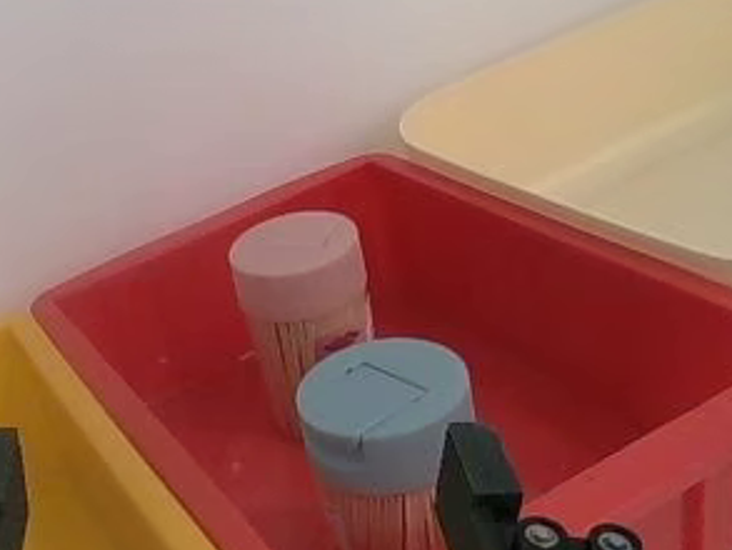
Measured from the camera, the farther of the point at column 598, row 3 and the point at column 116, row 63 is the point at column 598, row 3.
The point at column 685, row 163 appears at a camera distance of 58.8cm.
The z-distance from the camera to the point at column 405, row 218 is 46.0cm.
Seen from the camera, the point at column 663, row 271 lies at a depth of 34.5cm.
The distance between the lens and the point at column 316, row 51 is 49.8cm.
